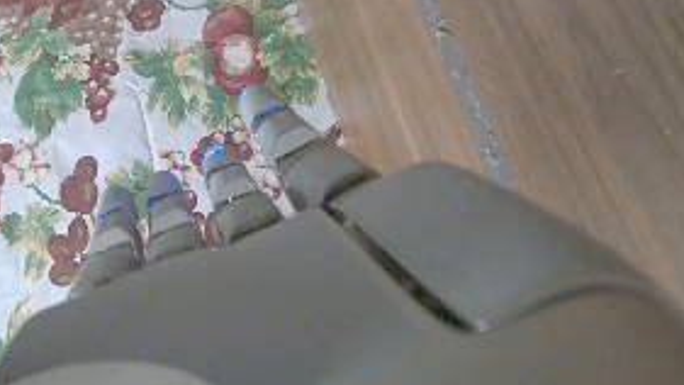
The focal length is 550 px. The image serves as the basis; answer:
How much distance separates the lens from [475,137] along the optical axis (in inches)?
12.07

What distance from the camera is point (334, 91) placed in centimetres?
52.4

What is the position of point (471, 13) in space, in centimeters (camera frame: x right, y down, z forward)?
(5.4, -7.6, 27.4)

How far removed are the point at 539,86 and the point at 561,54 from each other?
1.9 cm

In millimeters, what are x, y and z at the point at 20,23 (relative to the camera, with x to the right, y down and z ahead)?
(-345, -168, 515)

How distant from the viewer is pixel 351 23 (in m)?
0.424

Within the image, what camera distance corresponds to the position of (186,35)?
0.544 m

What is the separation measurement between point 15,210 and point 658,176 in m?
0.487

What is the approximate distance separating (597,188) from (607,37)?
54mm

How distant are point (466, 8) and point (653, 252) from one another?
114 millimetres

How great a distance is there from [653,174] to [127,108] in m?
0.437

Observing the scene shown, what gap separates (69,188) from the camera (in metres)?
0.491

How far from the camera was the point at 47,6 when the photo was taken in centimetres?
52.4

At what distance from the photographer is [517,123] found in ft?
0.890

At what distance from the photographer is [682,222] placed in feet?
0.682

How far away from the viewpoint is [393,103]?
15.61 inches

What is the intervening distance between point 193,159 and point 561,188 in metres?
0.344

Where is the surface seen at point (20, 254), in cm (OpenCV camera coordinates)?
(-30.3, 6.1, 47.1)
